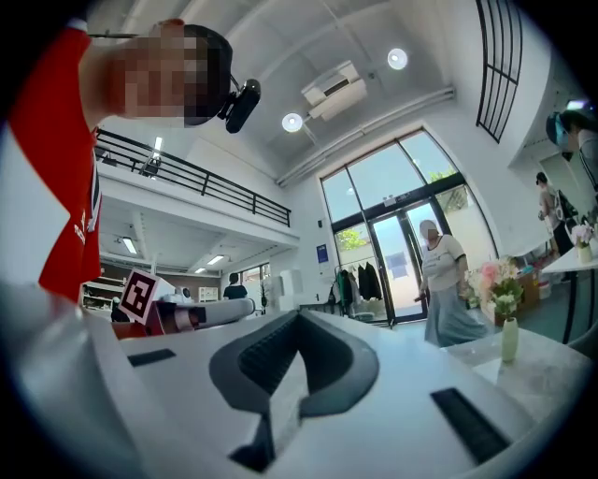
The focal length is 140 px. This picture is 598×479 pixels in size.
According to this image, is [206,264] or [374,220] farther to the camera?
[206,264]

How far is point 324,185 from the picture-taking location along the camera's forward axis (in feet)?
13.87

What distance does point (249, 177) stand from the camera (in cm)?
379.1

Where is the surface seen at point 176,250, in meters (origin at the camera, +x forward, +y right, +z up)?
(3.624, -3.974, -0.342)

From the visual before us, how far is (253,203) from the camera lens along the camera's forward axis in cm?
340.6

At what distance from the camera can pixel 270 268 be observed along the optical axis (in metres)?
4.53

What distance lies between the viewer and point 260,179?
160.83 inches

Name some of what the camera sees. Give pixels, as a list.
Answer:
- vase [509,336]

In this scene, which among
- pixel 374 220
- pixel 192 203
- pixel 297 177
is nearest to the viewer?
pixel 192 203

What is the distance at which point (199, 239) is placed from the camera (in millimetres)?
3244

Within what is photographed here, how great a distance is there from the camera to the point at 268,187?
4.23 meters

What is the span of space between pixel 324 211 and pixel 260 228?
1.74 m

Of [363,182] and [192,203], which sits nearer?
[192,203]

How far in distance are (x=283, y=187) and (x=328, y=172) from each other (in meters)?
1.65

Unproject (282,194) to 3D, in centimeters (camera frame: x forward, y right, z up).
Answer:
(463.9, -61.9, 154.5)

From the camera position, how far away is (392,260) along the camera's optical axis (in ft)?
8.87

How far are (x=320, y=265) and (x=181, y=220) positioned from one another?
3.10 m

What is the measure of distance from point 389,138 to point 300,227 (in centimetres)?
358.7
